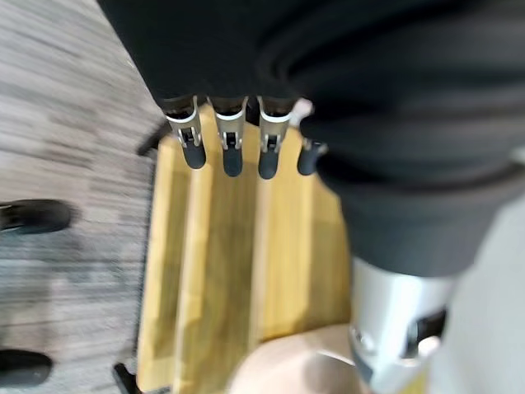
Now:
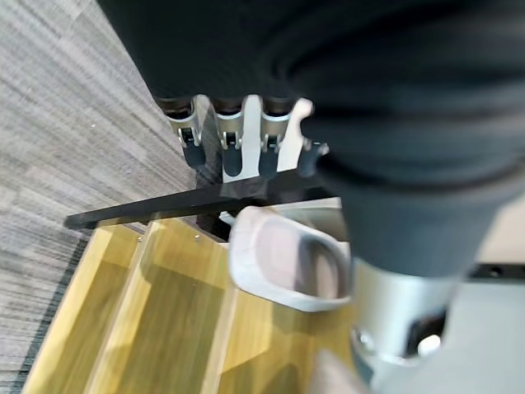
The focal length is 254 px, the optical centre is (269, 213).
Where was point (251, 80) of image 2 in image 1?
on the gripper
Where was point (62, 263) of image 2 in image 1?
[145, 183]
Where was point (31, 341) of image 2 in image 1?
[143, 240]
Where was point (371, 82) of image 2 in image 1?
on the gripper
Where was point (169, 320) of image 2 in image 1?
[230, 193]
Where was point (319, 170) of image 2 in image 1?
on the gripper
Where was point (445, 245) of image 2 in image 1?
on the gripper
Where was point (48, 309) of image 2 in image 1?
[147, 217]
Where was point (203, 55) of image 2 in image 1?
on the gripper
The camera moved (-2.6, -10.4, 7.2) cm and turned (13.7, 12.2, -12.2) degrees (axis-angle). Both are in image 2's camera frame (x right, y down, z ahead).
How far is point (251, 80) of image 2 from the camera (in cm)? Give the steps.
Same point in image 1: it moves with the camera, so can't triangulate
Estimated depth ≈ 7.2 cm
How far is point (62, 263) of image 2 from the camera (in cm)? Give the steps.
Same point in image 1: (145, 183)
Lens distortion: small
Without the rotation = (145, 183) rotated by (-13.7, -12.2, 12.2) degrees = (76, 209)
Disparity in y = 209 - 263 = -54 px
Pixels from centre = 209 - 213 = -4 px
Depth = (focal length × move down - pixels from centre × move ahead) / disparity = (254 × (-10.4) - (-4) × 7.2) / (-54) = (-2641.6 - (-28.8)) / (-54) = -2612.8 / (-54) = 48.4 cm
